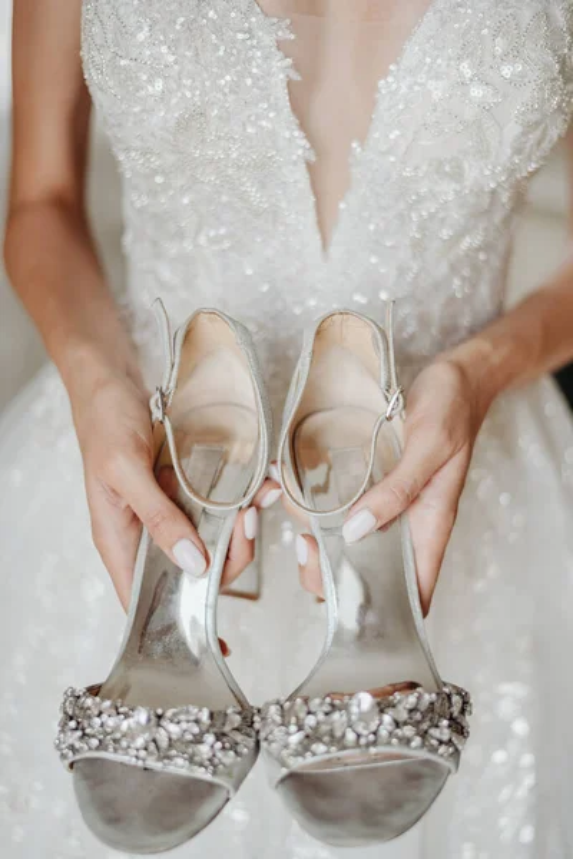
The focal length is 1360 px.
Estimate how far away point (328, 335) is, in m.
0.613
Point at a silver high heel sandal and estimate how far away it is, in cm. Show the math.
Position in the image: (172, 616)
Edge pixels: (138, 852), (224, 315)
Apparent size = √((224 − 138)² + (852 − 315)²) = 544 px
Real size ≈ 22.0 cm
Depth = focal length × real size / apparent size = 1360 × 22.0 / 544 = 55.0 cm
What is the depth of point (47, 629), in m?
0.635
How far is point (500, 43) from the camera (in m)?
0.603
